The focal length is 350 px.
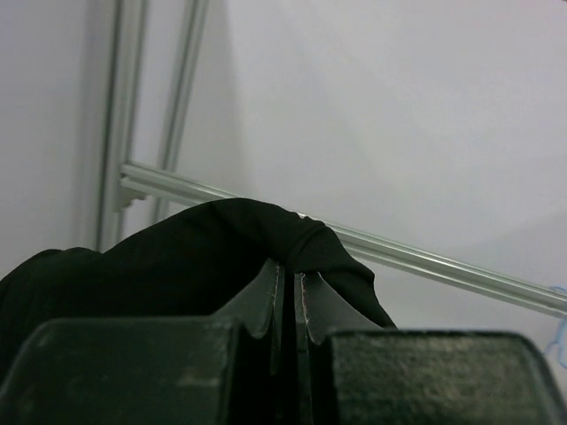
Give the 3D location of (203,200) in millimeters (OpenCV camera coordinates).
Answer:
(-112, -17, 457)

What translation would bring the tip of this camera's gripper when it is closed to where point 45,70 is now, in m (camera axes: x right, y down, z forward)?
(-0.238, -0.159, 0.186)

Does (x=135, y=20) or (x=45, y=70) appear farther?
(x=135, y=20)

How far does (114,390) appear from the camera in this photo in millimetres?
30

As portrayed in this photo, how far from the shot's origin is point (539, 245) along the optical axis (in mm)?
687

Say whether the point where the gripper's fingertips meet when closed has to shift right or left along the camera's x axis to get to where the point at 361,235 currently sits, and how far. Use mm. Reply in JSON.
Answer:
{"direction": "right", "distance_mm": 101}

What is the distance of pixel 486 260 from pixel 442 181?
0.202 meters

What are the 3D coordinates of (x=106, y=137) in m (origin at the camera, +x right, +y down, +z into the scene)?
(-0.227, -0.095, 0.430)

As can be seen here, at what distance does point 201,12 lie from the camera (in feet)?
1.969

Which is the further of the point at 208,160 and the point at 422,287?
the point at 422,287

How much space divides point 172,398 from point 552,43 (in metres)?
0.760

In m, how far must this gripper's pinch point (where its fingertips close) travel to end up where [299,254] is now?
0.031

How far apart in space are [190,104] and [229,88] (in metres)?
0.085

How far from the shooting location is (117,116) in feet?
1.373

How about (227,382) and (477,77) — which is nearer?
(227,382)

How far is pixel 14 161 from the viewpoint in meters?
0.335

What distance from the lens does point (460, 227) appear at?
2.274ft

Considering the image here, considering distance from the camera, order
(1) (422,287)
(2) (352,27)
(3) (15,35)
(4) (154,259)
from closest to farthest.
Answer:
(4) (154,259) < (3) (15,35) < (2) (352,27) < (1) (422,287)

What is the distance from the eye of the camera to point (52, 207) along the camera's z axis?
408 millimetres

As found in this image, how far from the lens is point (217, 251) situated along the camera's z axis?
15.2 cm

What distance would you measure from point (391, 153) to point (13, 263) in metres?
0.595

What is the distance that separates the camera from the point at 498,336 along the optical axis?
0.108ft

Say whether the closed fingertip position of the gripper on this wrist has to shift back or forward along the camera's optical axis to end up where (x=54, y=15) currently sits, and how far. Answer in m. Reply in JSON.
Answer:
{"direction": "forward", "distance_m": 0.173}

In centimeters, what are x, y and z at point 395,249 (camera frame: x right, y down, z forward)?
(14.8, 5.0, 47.7)

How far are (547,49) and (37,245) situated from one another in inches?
31.84

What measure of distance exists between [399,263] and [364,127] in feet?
0.929

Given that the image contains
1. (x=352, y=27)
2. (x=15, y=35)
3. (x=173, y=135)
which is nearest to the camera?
(x=15, y=35)
